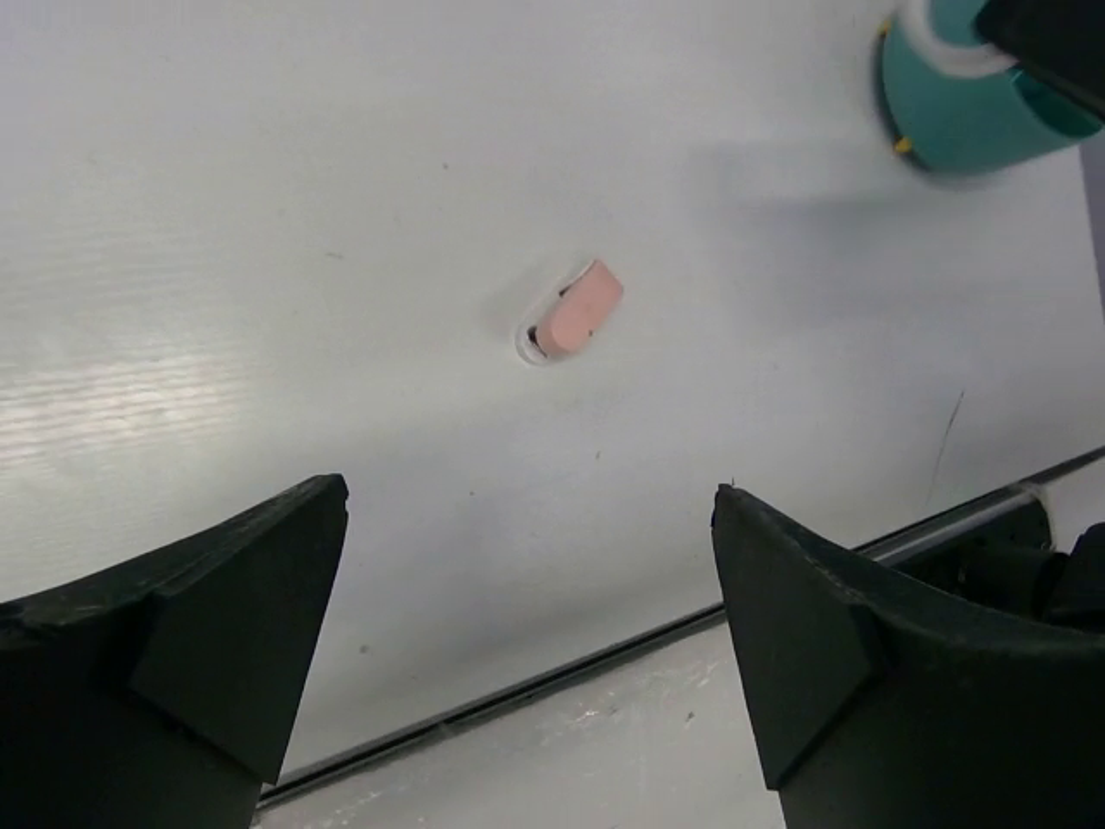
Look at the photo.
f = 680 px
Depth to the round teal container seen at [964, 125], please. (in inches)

17.5 inches

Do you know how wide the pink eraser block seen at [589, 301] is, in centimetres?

2.5 centimetres

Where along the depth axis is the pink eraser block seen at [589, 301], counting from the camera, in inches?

13.8 inches

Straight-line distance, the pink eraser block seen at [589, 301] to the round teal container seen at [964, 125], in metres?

0.302 metres

